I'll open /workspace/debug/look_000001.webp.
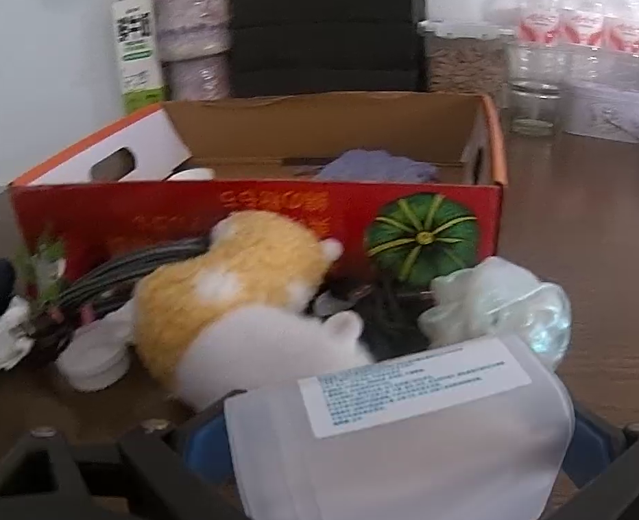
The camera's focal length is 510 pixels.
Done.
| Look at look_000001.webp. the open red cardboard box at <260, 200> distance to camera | 10.7 inches |
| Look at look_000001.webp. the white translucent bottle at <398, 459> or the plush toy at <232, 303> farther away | the plush toy |
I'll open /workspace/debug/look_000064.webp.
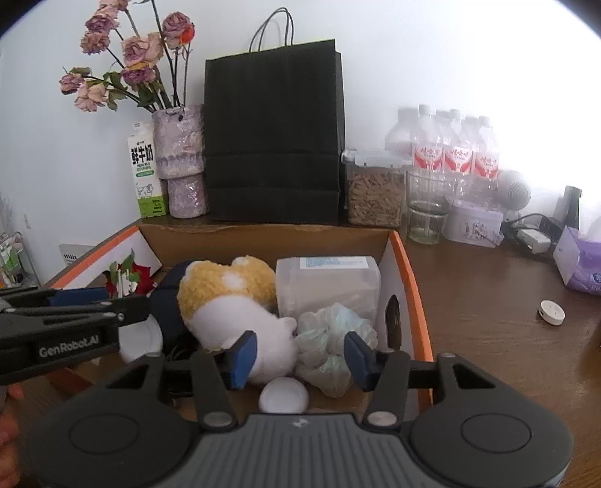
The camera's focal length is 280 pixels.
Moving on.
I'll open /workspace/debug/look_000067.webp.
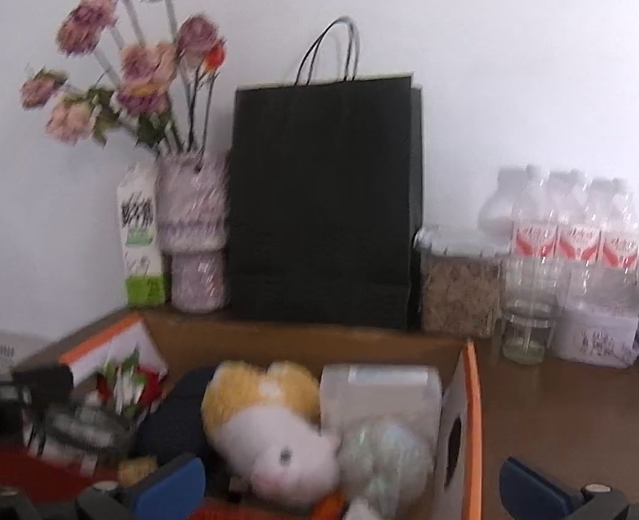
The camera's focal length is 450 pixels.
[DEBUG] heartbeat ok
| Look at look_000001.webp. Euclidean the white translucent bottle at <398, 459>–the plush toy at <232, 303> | 4.8 inches |
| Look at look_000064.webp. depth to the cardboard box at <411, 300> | 7.1 inches |
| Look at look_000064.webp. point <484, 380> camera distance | 2.6 inches |
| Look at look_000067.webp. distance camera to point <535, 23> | 21.2 inches |
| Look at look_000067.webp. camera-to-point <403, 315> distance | 22.4 inches |
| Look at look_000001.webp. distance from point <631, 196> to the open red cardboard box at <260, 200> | 13.1 inches |
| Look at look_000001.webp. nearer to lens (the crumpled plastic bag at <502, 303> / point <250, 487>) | point <250, 487> |
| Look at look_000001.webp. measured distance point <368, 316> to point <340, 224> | 2.3 inches |
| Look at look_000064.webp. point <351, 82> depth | 17.8 inches |
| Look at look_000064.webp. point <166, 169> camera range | 19.6 inches |
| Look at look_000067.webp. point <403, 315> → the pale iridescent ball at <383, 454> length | 13.0 inches |
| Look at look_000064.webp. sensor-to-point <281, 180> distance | 18.7 inches |
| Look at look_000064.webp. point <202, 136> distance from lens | 19.5 inches |
